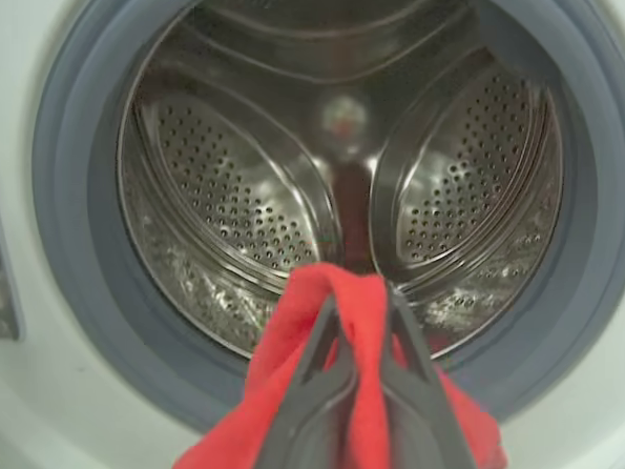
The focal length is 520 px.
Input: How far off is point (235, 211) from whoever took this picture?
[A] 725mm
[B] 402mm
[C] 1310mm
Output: [A] 725mm
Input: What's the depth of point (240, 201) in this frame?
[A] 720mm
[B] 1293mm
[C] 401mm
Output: [A] 720mm
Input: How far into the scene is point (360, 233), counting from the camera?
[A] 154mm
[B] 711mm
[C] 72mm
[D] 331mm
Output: [B] 711mm
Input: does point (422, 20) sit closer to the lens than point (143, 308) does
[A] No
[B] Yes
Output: [A] No
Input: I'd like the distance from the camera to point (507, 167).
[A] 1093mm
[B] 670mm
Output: [B] 670mm
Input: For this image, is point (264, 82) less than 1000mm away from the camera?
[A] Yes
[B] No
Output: [A] Yes
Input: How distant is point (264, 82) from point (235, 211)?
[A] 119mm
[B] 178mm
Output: [B] 178mm
